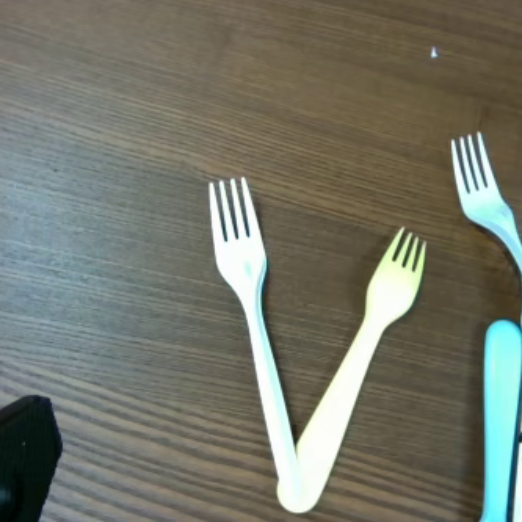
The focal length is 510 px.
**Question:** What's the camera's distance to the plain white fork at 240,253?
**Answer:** Approximately 27.4 centimeters.

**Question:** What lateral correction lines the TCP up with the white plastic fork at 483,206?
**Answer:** Roughly 10.8 centimeters to the right for the white plastic fork at 483,206.

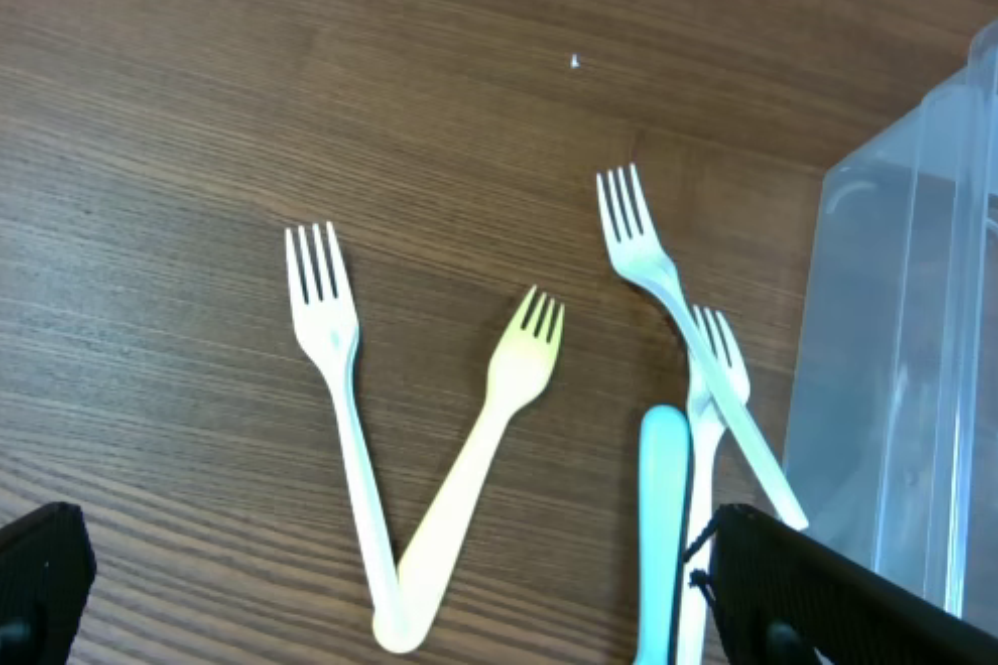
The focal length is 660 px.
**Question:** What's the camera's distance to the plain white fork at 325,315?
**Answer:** Approximately 27.5 centimeters.

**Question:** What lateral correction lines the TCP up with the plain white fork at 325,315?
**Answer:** Roughly 3.3 centimeters to the left for the plain white fork at 325,315.

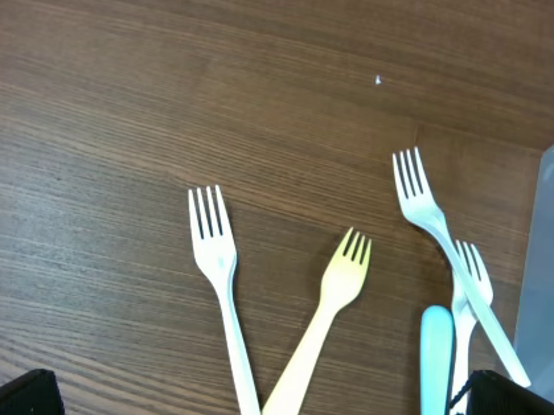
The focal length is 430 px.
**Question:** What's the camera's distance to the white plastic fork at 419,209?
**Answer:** Approximately 30.0 centimeters.

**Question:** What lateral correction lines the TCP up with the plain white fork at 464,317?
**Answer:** Roughly 12.9 centimeters to the right for the plain white fork at 464,317.

